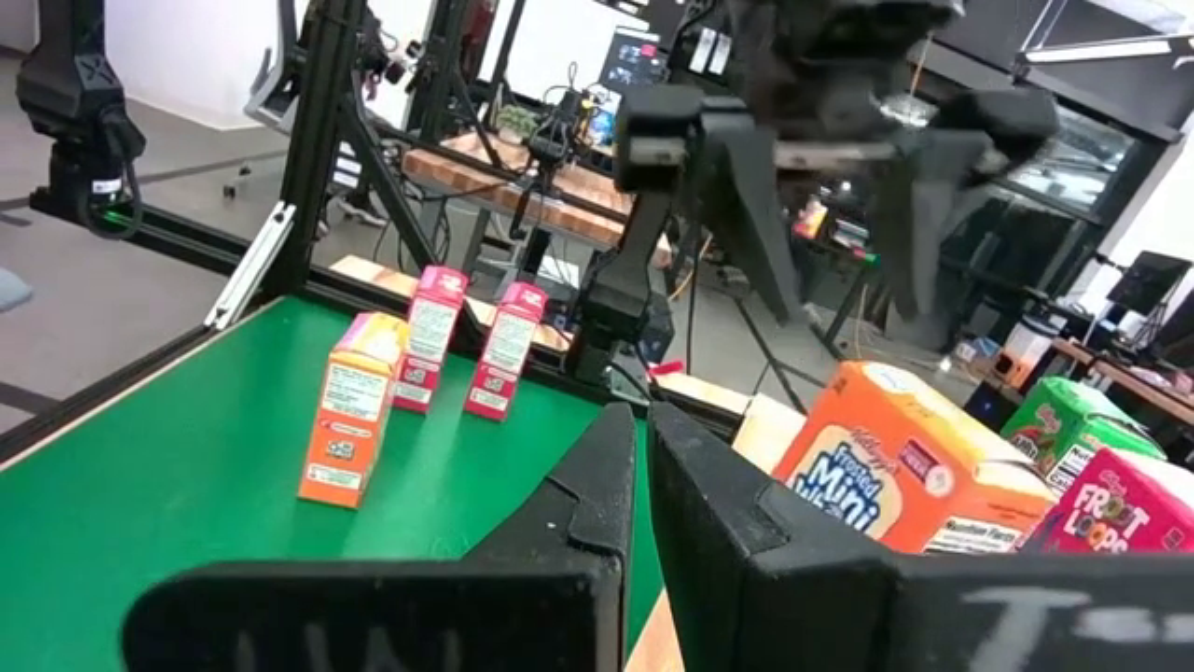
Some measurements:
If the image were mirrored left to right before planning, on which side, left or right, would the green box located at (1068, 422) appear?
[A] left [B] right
[A]
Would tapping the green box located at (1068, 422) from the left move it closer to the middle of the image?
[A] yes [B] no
[B]
